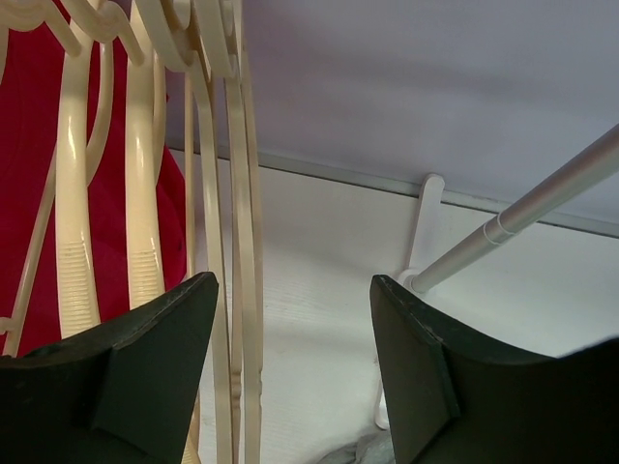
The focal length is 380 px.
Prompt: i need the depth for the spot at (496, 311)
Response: approximately 55.1 cm

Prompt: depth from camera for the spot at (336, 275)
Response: approximately 55.6 cm

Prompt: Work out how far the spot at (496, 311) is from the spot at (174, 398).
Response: approximately 55.1 cm

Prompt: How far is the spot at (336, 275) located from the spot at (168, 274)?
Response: approximately 23.2 cm

